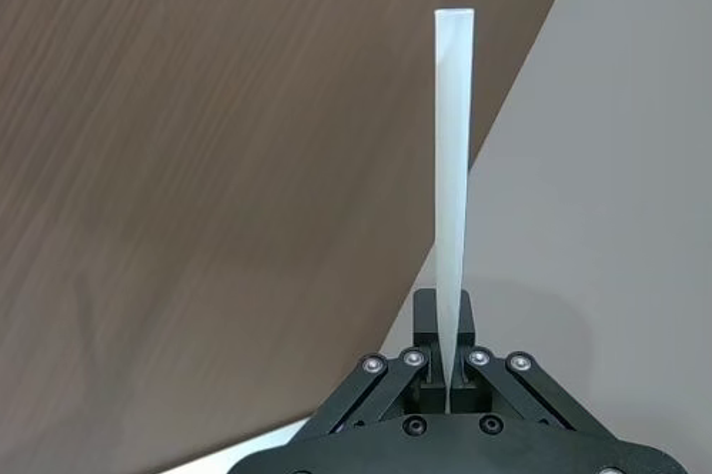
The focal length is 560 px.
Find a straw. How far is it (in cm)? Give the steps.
Position in the image: (453, 209)
Edge pixels: (454, 9), (454, 353)
Apparent size = 353 − 9 = 344 px
True size ≈ 9.3 cm
Distance from the camera = focal length × true size ÷ apparent size = 560 × 9.3 ÷ 344 = 15.1 cm
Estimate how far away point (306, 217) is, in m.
0.481
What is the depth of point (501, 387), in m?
0.142
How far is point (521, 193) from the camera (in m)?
0.651
